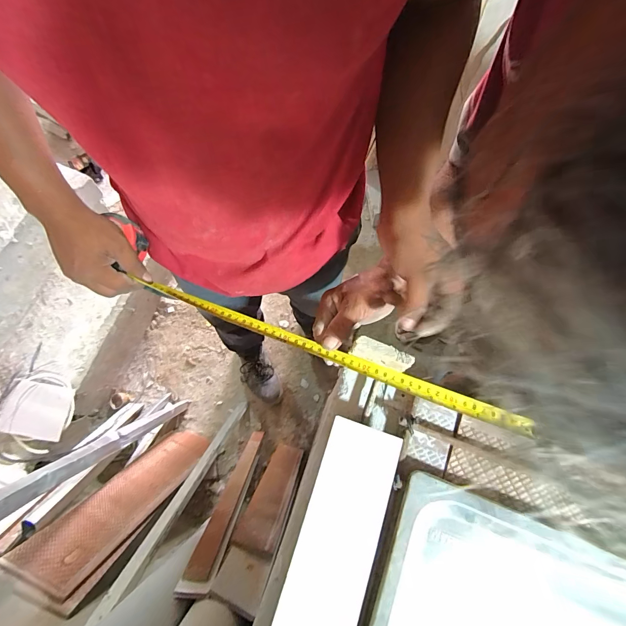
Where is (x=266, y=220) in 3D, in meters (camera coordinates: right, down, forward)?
(-0.042, -0.083, 0.300)

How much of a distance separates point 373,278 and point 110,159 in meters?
0.292

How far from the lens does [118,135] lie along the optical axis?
20.2 cm

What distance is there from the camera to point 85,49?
6.14 inches

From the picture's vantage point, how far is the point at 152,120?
0.633ft

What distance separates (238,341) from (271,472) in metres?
0.379

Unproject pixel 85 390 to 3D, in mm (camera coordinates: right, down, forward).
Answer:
(-744, 252, 1091)

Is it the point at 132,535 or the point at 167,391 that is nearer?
the point at 132,535

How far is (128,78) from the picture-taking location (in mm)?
170

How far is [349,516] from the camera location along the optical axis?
329 millimetres

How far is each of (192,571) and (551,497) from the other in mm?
540

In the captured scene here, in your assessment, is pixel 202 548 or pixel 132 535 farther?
pixel 132 535

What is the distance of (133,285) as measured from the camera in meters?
0.424

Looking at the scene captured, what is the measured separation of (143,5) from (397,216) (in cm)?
23.8

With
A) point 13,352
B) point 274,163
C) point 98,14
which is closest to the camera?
point 98,14

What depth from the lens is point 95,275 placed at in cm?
38.6

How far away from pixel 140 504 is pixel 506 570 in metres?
0.764

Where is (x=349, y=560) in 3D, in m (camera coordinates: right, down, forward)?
(0.034, 0.234, 0.325)

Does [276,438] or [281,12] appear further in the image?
[276,438]

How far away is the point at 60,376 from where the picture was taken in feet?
3.309

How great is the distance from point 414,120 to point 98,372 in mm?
1204

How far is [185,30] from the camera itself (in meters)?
0.152

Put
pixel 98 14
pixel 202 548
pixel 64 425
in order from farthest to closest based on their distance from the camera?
1. pixel 64 425
2. pixel 202 548
3. pixel 98 14
